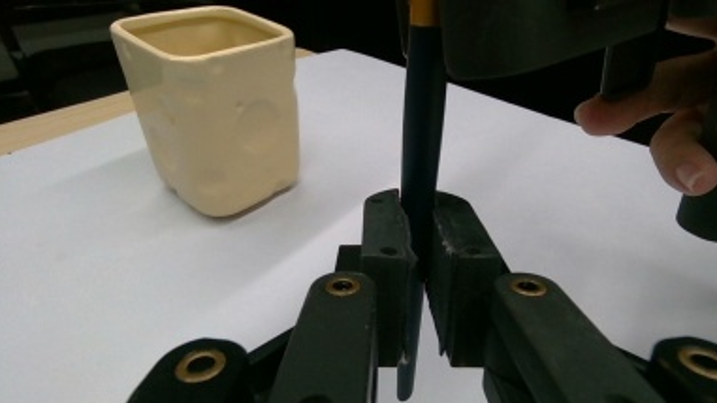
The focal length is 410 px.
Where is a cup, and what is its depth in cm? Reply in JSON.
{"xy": [215, 113], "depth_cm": 22.3}
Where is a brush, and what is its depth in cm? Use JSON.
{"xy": [422, 142], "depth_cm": 8.1}
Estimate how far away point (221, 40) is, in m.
0.279
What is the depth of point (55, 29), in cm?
123.6
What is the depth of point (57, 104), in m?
0.827
